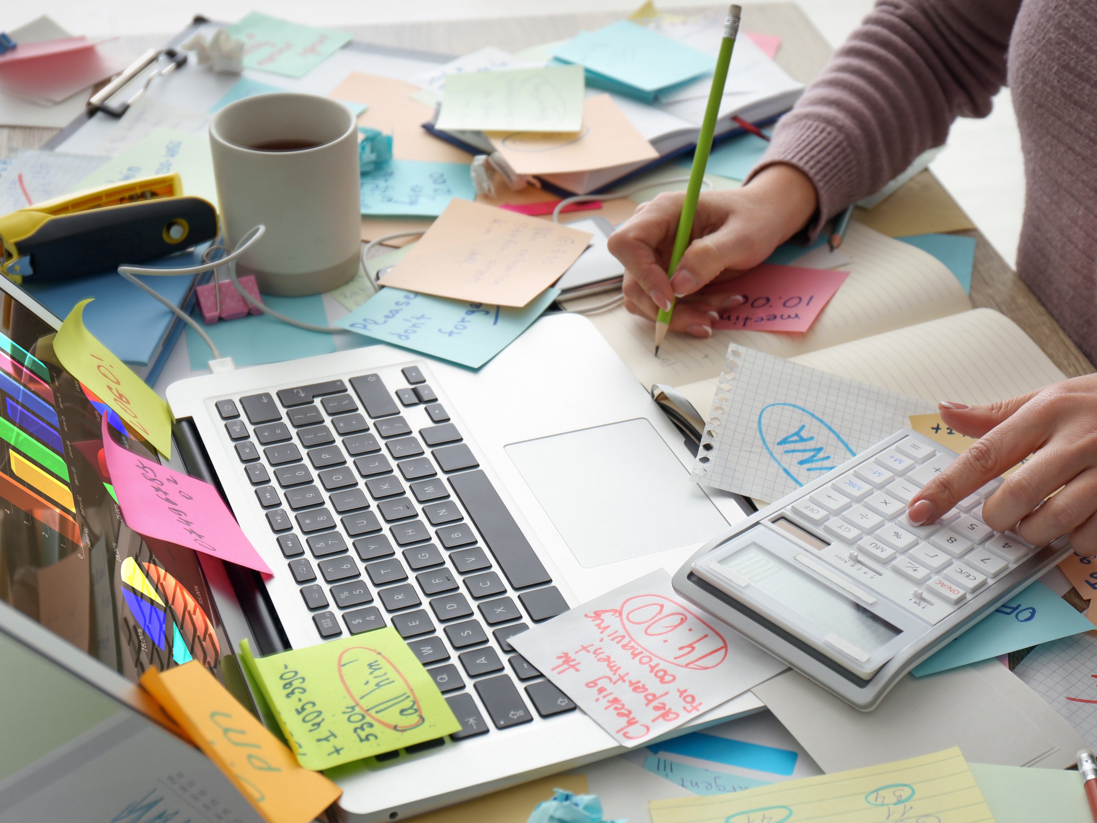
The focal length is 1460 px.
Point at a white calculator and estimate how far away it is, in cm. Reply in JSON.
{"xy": [861, 571], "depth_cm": 59.8}
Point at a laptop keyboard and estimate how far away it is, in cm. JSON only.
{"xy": [402, 536], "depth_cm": 62.3}
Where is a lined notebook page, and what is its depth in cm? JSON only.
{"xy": [846, 319], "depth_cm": 78.8}
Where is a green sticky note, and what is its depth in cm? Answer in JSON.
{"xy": [350, 699], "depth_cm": 54.7}
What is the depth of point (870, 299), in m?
0.803
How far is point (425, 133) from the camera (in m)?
0.931
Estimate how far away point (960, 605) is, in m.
0.591
